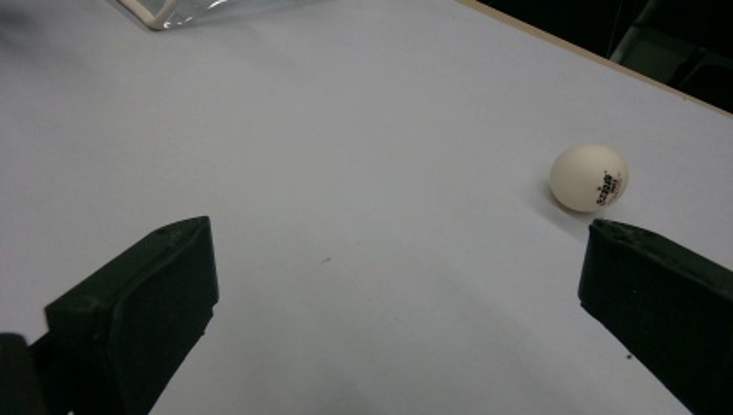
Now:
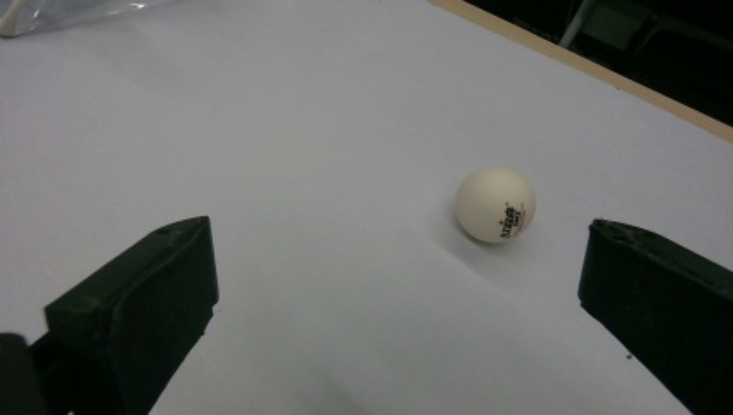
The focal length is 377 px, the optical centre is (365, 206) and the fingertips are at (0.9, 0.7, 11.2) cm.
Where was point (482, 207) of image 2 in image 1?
[580, 176]
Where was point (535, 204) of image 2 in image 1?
[628, 175]
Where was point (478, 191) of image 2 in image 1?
[574, 163]
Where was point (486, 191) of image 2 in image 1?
[583, 163]
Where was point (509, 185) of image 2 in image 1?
[604, 158]
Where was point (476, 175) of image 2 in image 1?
[571, 151]
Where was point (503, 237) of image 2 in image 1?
[599, 204]
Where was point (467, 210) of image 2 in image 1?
[562, 181]
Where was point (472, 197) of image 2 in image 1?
[569, 169]
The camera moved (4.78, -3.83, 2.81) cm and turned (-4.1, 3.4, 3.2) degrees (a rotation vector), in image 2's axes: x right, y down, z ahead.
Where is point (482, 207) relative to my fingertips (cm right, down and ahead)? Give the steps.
In image 1: (580, 176)
Lens distortion: small
With the camera's turn undone = (580, 176) rotated by (4.1, -3.4, -3.2) degrees = (550, 139)
Parallax in x = 550 - 482 = 68 px
Pixels from centre = 550 - 365 = 185 px
Depth = (focal length * move right - pixels from centre * move ahead) / parallax = (377 * 4.78 - 185 * 2.81) / 68 = (1802.06 - 519.85) / 68 = 1282.21 / 68 = 18.9 cm
Right of the camera = (x - centre x) * depth / focal length = (482 - 365) * 18.9 / 377 = 5.9 cm
Down from the camera = (y - centre y) * depth / focal length = (207 - 206) * 18.9 / 377 = 0.1 cm
From the fingertips = (right, down, depth) - fingertips = (5.9, 0.1, 18.9) - (0.9, 0.7, 11.2) = (5.0, -0.6, 7.7) cm
Between the fingers? no
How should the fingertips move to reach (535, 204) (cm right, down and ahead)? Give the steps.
In image 1: (628, 175)
Lens distortion: small
With the camera's turn undone = (628, 175) rotated by (4.1, -3.4, -3.2) degrees = (596, 136)
Parallax in y = 136 - 204 = -68 px
Pixels from centre = 136 - 206 = -70 px
Depth = (focal length * move down - pixels from centre * move ahead) / parallax = (377 * (-3.83) - (-70) * 2.81) / (-68) = (-1443.91 - (-196.7)) / (-68) = -1247.21 / (-68) = 18.3 cm
Right of the camera = (x - centre x) * depth / focal length = (535 - 365) * 18.3 / 377 = 8.3 cm
Down from the camera = (y - centre y) * depth / focal length = (204 - 206) * 18.3 / 377 = -0.1 cm
From the fingertips = (right, down, depth) - fingertips = (8.3, -0.1, 18.3) - (0.9, 0.7, 11.2) = (7.4, -0.8, 7.1) cm
Between the fingers? no
